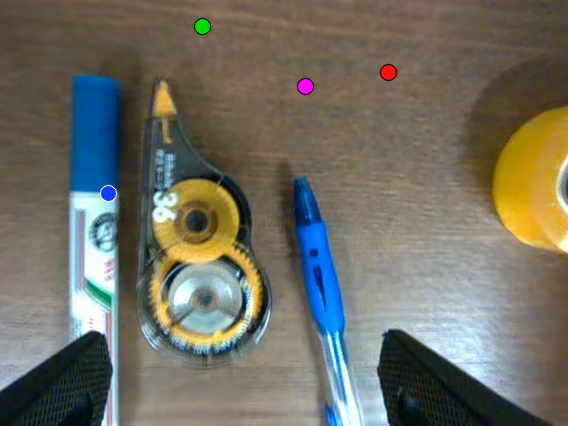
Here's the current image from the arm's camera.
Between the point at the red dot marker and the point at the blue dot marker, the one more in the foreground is the point at the blue dot marker.
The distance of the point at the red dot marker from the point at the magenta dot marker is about 0.032 m.
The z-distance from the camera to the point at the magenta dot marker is 0.144 m.
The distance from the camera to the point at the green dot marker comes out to 0.138 m.
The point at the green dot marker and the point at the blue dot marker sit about 0.069 m from each other.
